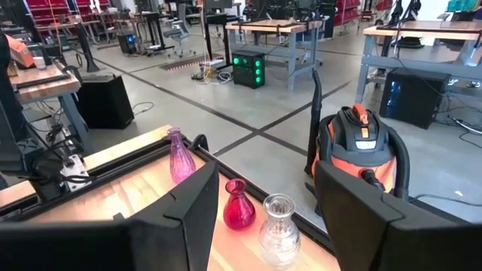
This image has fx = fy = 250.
side shift to align with the red vase located at x=239, y=211: 12 millimeters left
fingertips to the red vase located at x=239, y=211 along approach axis: 311 millimeters
EE-frame vertical error the red vase located at x=239, y=211: 264 millimeters down
